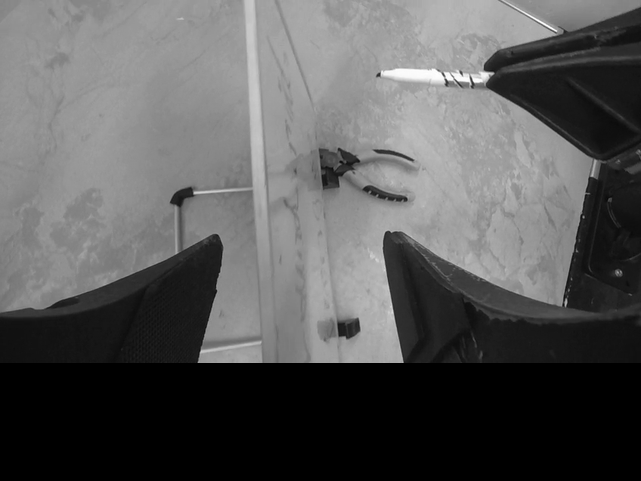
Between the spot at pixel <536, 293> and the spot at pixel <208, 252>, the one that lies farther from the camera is the spot at pixel <536, 293>.
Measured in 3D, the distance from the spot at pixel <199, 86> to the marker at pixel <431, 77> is 27.3cm.
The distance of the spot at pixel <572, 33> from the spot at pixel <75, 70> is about 43.7cm.
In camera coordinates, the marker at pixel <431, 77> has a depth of 18.7cm.
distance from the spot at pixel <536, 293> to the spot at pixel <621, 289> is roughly 11.3cm
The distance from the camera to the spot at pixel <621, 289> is 39.0cm.
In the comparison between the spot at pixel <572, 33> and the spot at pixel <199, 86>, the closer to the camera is the spot at pixel <572, 33>.
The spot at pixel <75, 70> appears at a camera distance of 34.3cm.
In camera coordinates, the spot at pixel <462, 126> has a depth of 41.6cm.
